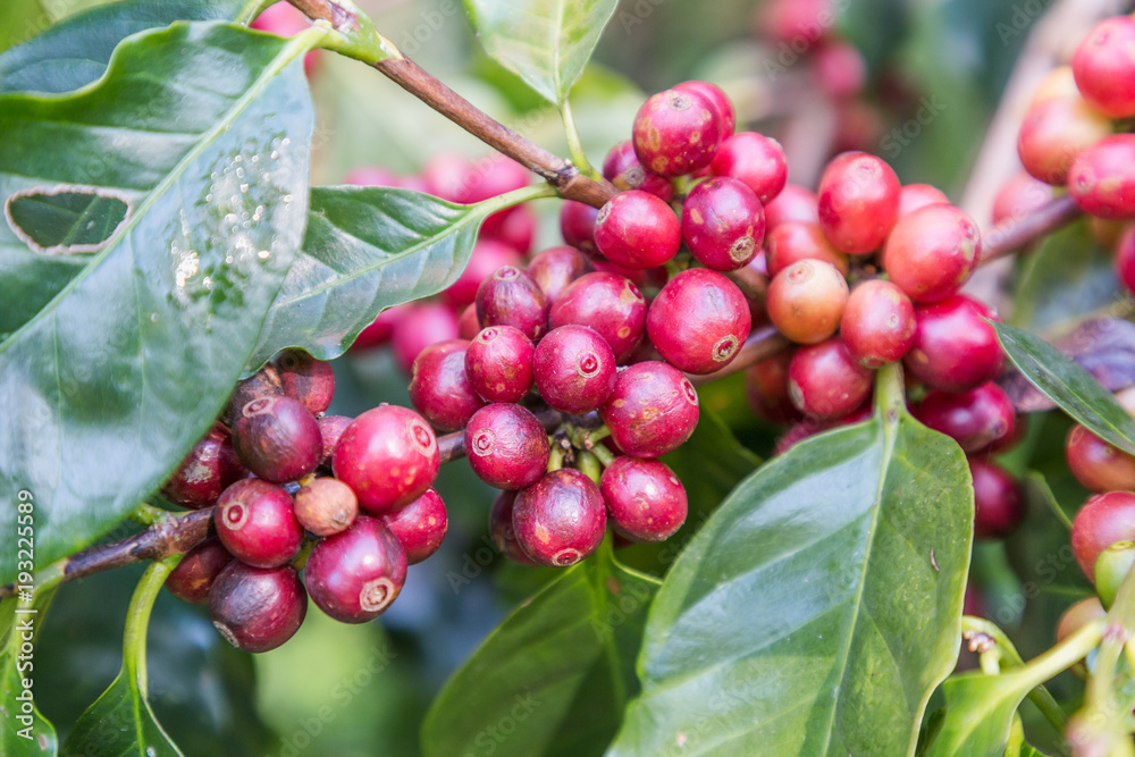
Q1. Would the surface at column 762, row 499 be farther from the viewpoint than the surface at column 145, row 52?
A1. yep

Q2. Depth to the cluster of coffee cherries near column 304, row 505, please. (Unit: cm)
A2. The cluster of coffee cherries near column 304, row 505 lies at roughly 14.7 cm from the camera.

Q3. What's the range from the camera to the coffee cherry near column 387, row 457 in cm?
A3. The coffee cherry near column 387, row 457 sits 14.8 cm from the camera.

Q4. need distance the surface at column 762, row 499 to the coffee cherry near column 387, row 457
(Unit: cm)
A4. The direct distance between the surface at column 762, row 499 and the coffee cherry near column 387, row 457 works out to 6.0 cm.

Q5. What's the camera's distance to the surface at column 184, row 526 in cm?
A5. The camera is separated from the surface at column 184, row 526 by 15.4 cm.

